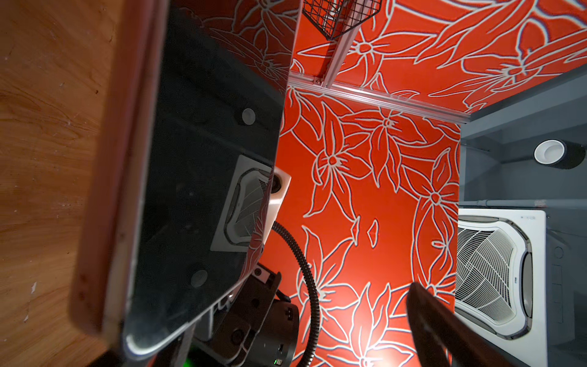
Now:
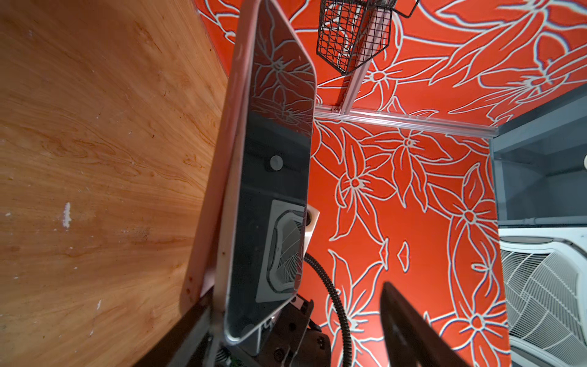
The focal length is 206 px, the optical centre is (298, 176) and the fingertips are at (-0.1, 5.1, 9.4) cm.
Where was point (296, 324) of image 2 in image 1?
[259, 299]
